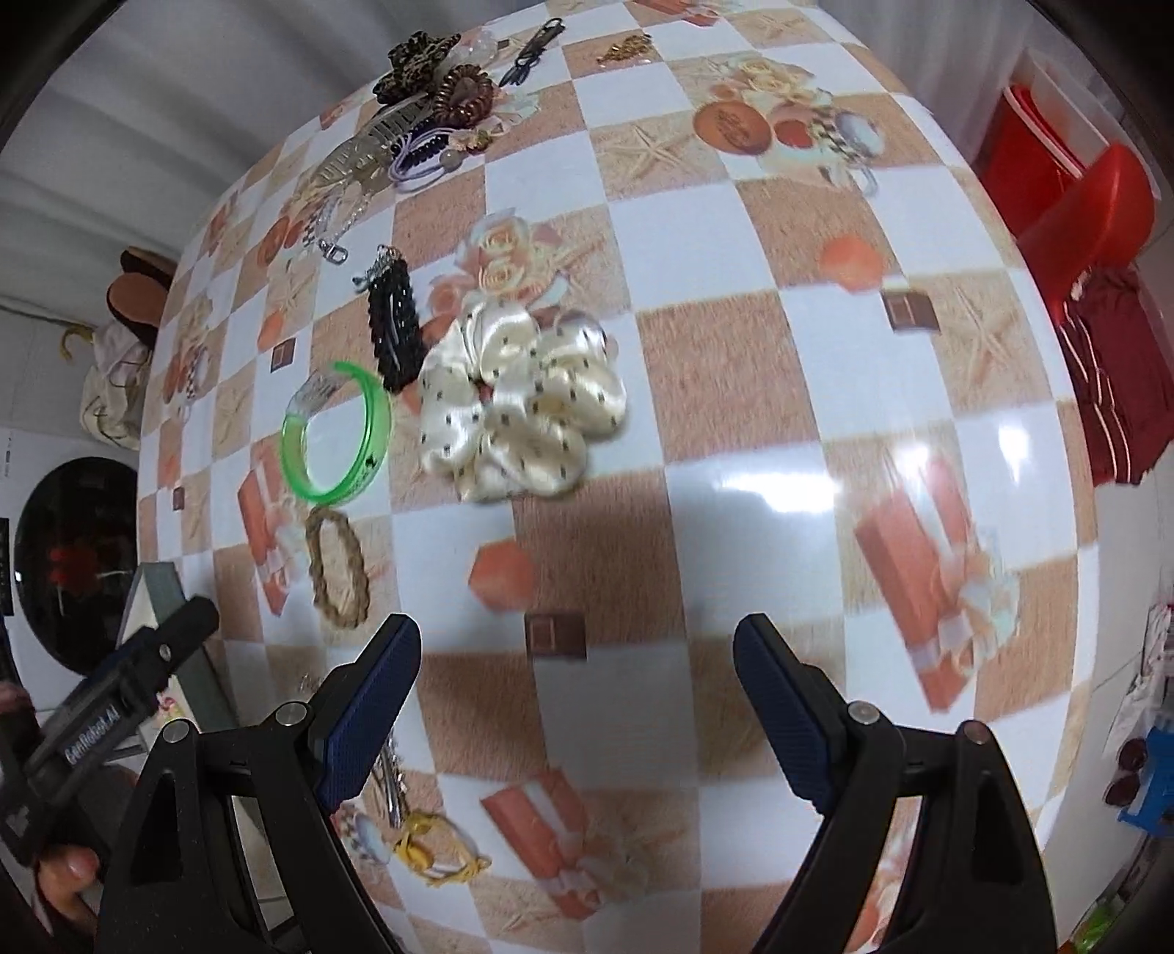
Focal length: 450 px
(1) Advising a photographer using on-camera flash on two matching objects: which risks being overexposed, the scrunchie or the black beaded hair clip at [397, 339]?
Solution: the scrunchie
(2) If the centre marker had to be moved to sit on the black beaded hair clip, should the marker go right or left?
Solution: left
